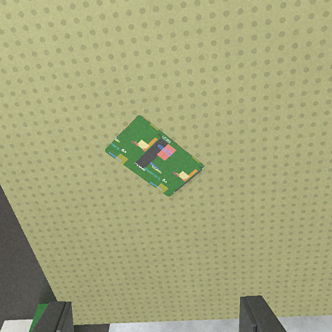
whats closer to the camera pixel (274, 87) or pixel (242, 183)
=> Pixel (274, 87).
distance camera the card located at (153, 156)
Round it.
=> 35 cm.
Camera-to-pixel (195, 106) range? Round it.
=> 32 cm.
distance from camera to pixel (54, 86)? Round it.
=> 31 cm.
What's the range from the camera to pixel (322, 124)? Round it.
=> 33 cm.
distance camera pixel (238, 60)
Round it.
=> 30 cm.
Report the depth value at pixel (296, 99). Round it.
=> 32 cm.
